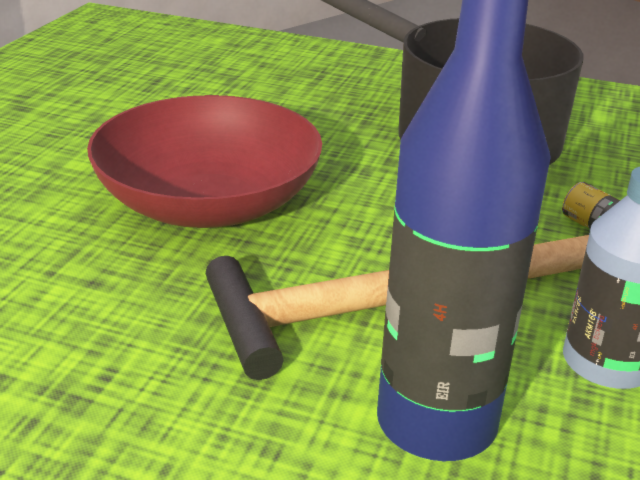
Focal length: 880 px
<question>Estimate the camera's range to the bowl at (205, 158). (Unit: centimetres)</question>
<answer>80.9 centimeters</answer>
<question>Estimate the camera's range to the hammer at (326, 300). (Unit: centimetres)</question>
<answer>61.2 centimeters</answer>
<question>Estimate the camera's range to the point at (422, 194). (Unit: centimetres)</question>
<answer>43.2 centimeters</answer>
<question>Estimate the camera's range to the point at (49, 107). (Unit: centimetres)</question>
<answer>91.6 centimeters</answer>
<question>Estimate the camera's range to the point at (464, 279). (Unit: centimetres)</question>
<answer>44.5 centimeters</answer>
